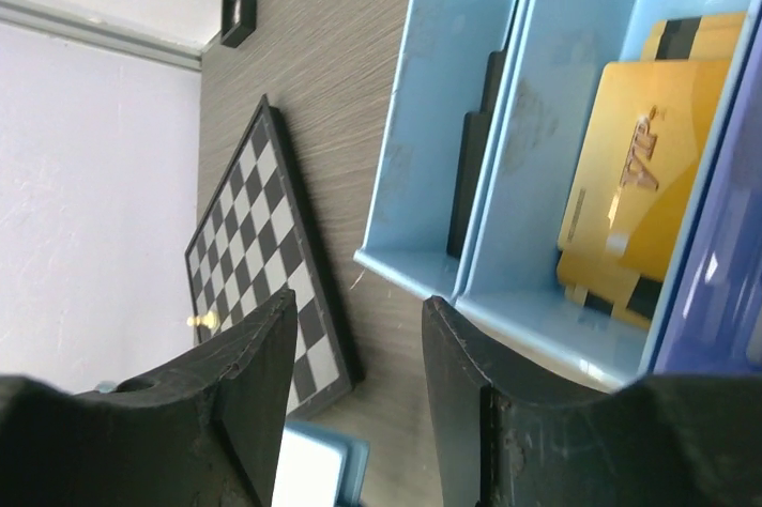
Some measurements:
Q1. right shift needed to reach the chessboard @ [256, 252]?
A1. no

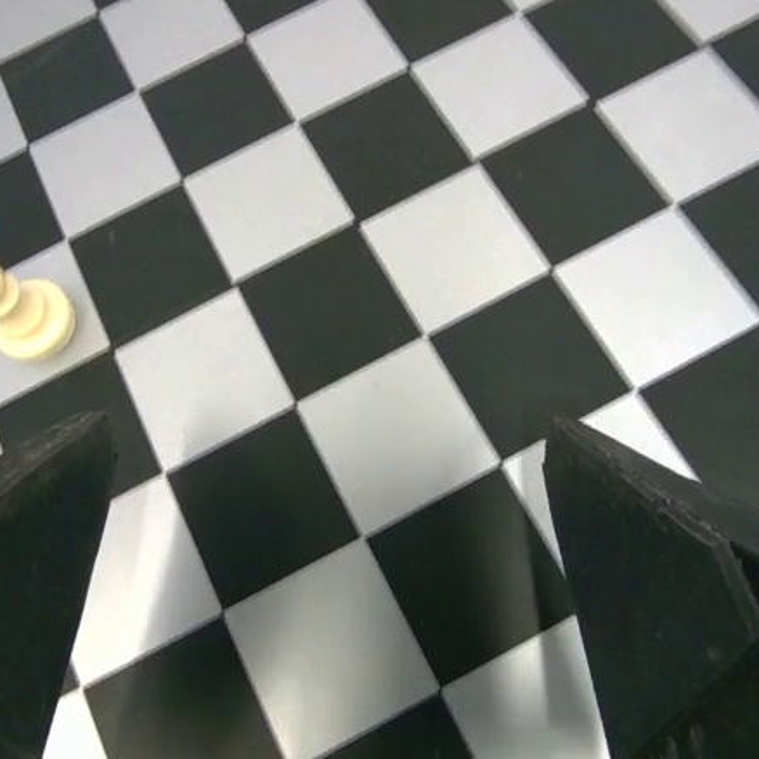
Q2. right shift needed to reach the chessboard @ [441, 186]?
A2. yes

